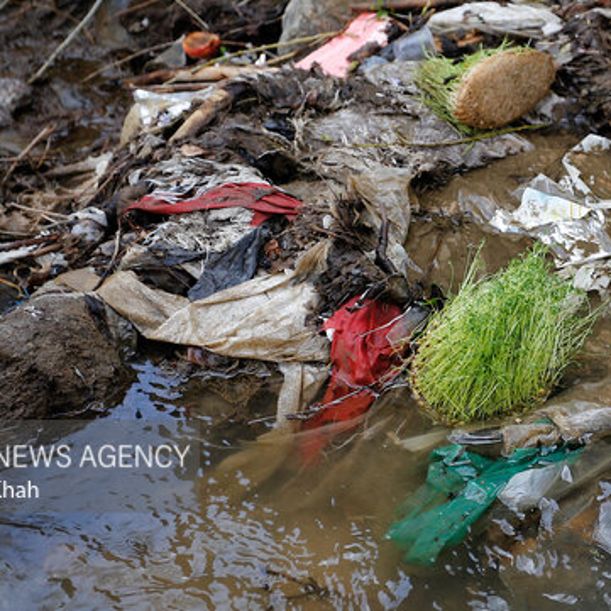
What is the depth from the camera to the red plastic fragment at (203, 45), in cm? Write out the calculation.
Edges: (181, 45), (221, 45)
Actual span across the line of sight ≈ 34.7 cm
Span in pixels = 221 − 181 = 40 px
Focal length ≈ 730 px
Distance = focal length × actual span / span in pixels = 730 × 34.7 / 40 = 633.3 cm
